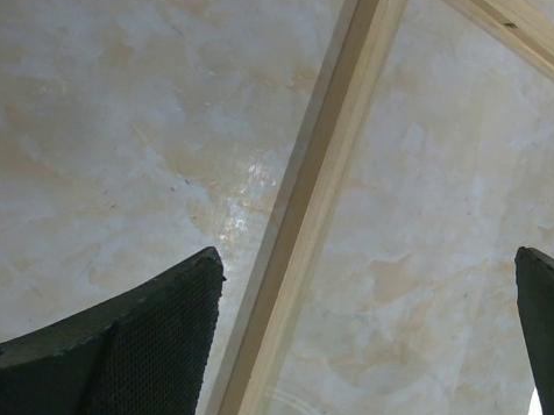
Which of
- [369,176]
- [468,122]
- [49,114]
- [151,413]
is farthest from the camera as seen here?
[468,122]

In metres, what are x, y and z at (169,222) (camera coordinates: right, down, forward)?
(-0.042, 0.006, 0.212)

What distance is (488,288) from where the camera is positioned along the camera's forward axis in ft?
1.057

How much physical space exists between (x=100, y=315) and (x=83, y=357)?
18mm

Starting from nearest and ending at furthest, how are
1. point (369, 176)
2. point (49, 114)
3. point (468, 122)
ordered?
point (49, 114) < point (369, 176) < point (468, 122)

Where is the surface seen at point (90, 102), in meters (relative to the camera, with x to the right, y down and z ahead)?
(-0.063, -0.037, 0.188)

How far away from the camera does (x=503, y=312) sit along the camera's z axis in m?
0.338

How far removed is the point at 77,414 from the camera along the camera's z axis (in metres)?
0.083

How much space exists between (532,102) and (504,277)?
120 millimetres

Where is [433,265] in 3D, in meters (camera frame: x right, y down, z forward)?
(0.094, 0.035, 0.291)

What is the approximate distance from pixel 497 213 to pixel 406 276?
3.16 inches

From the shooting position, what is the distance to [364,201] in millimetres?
254

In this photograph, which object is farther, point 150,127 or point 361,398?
point 361,398

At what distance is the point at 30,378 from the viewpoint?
0.072 meters

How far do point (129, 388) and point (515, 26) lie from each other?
27.2 cm

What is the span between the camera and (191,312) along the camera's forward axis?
0.129 metres

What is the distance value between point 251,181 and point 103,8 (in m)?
0.085

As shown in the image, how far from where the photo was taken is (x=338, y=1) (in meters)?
0.218

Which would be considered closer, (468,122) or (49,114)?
(49,114)

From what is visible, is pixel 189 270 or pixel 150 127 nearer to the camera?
pixel 189 270

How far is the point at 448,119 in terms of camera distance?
266 millimetres

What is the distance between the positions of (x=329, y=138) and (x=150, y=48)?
8.2cm

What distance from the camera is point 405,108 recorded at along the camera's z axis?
0.823 feet
